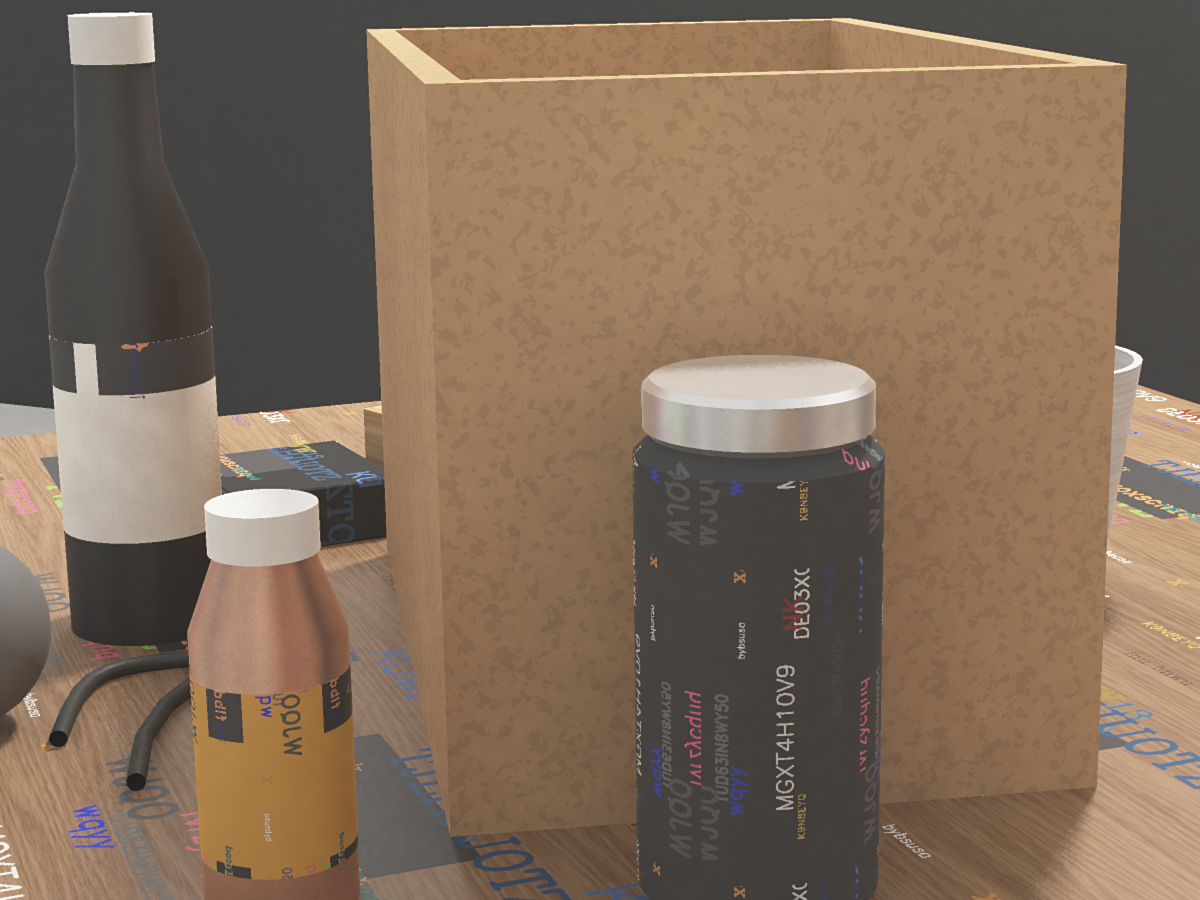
I'd like to know the distance between the bottle near (129, 355) and the jar near (758, 630).
(1) 15.7 centimeters (2) 33.1 centimeters (3) 10.8 centimeters (4) 22.8 centimeters
Answer: (2) 33.1 centimeters
I'd like to know the distance between the surface at (229, 539) and the surface at (146, 497).
(1) 24.9 centimeters (2) 13.9 centimeters
Answer: (1) 24.9 centimeters
I'd like to know the distance between the surface at (265, 137) and the surface at (276, 845).
(1) 419.4 centimeters (2) 202.4 centimeters
Answer: (1) 419.4 centimeters
I'd like to know the distance between the surface at (1029, 18) and the surface at (931, 341).
(1) 339.5 centimeters (2) 660.1 centimeters
Answer: (1) 339.5 centimeters
